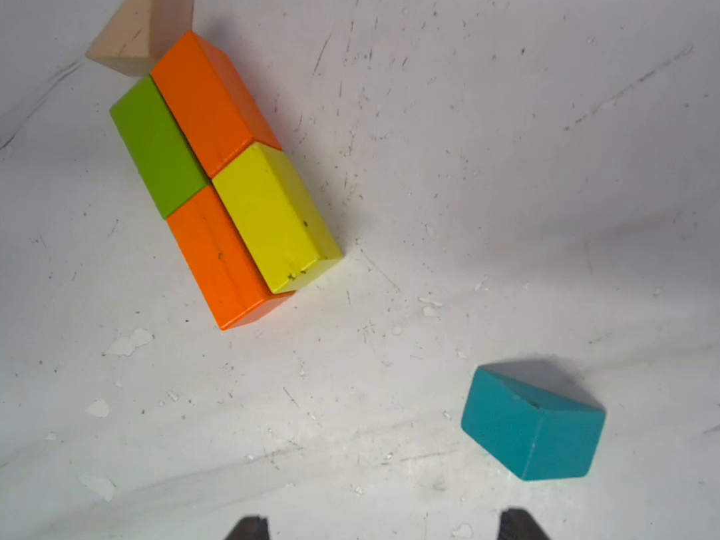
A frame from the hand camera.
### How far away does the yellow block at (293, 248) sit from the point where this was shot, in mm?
202

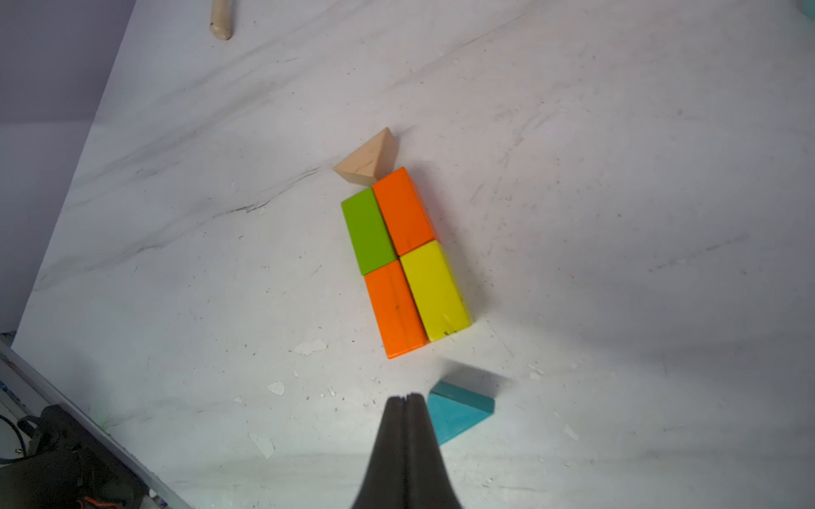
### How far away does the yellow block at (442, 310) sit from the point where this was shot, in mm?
193

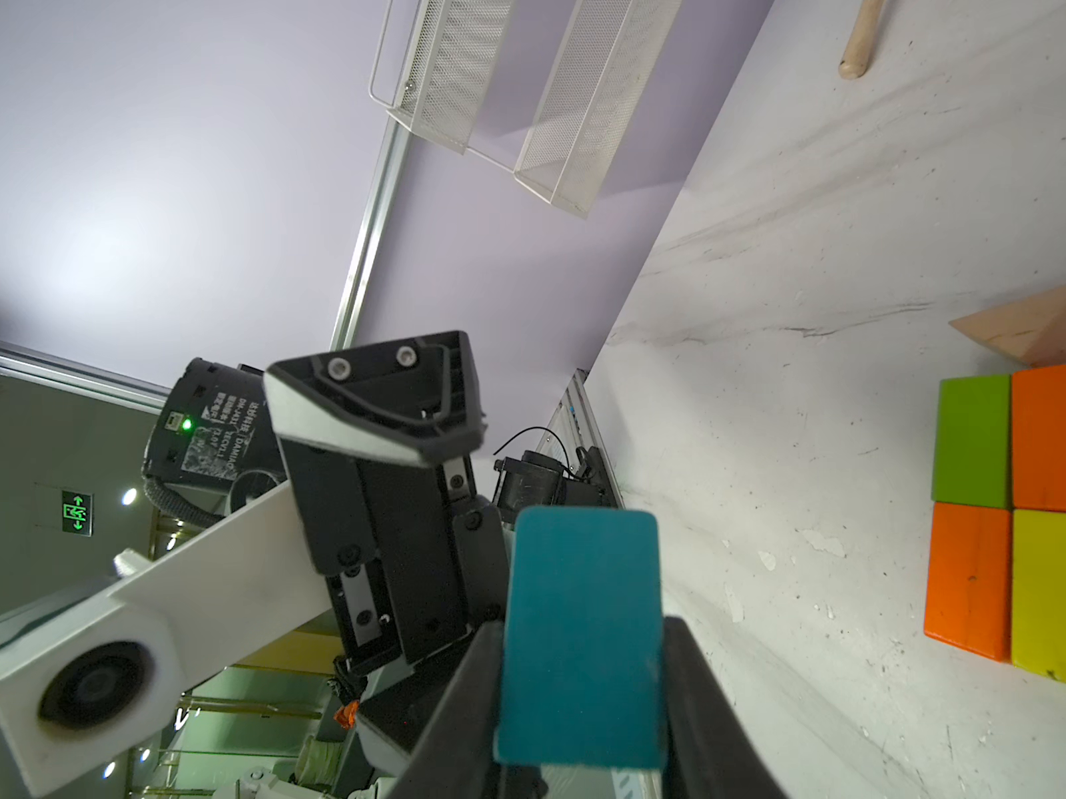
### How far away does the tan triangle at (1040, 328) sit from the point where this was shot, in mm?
207

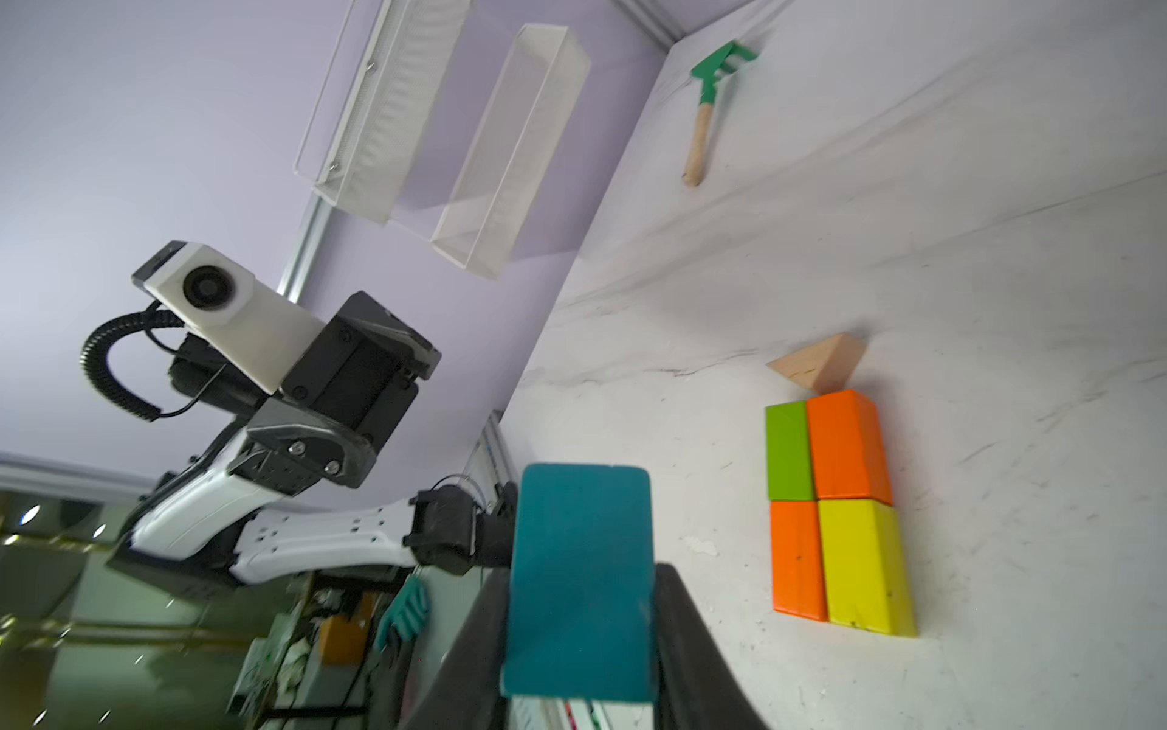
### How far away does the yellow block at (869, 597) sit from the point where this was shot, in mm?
210

